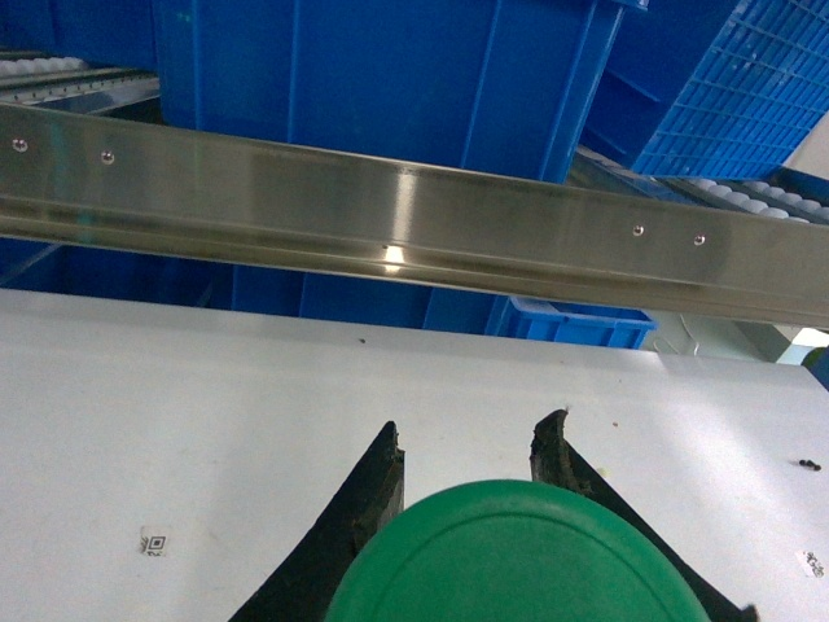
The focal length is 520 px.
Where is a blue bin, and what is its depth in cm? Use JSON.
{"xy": [479, 84], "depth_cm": 37.6}
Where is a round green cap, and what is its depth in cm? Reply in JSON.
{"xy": [513, 551], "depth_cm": 6.7}
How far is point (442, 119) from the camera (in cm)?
39.2
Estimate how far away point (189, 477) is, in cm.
35.0
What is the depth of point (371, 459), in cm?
9.5
